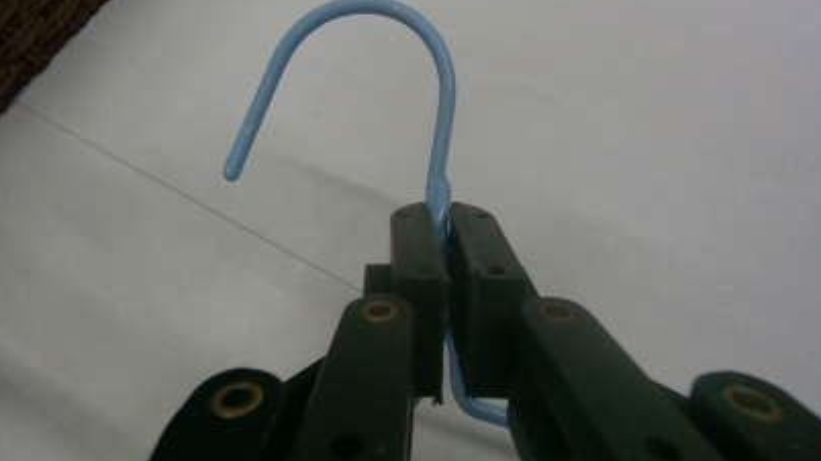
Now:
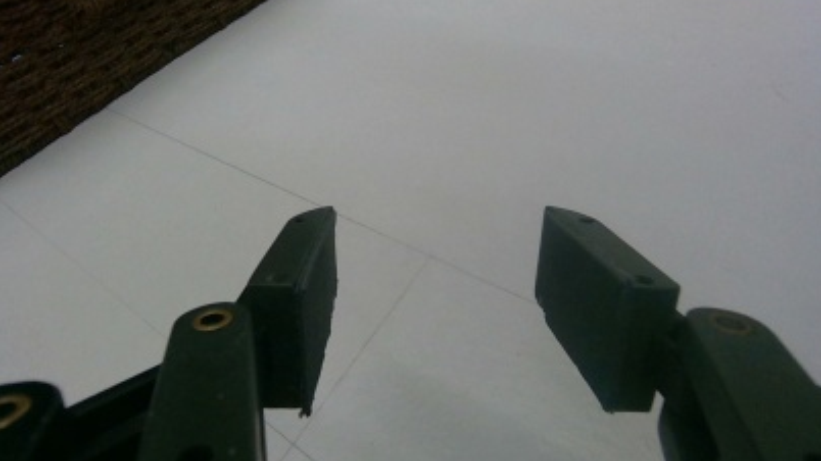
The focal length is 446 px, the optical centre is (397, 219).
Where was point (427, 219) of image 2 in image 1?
hidden
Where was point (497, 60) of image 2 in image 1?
[614, 30]
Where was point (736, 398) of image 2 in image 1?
on the gripper
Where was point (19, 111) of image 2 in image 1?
out of view
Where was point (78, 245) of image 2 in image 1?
[41, 377]
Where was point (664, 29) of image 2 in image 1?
out of view
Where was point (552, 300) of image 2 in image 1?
on the gripper
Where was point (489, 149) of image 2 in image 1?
[633, 210]
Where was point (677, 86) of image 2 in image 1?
out of view
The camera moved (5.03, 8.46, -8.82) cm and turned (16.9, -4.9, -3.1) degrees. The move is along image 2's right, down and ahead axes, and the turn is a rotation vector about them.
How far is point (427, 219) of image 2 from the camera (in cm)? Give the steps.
Same point in image 1: hidden, so can't triangulate
Estimated depth: about 21.3 cm
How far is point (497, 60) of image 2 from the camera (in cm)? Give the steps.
Same point in image 1: (614, 30)
Lens distortion: small
Corrected for the turn = (614, 30) rotated by (-16.9, 4.9, 3.1) degrees = (652, 179)
Shift in x = 652 - 497 = 155 px
Pixels from centre = 652 - 397 = 255 px
Depth = (focal length * move right - pixels from centre * move ahead) / shift = (446 * 5.03 - 255 * (-8.82)) / 155 = (2243.38 - (-2249.1)) / 155 = 4492.48 / 155 = 29.0 cm
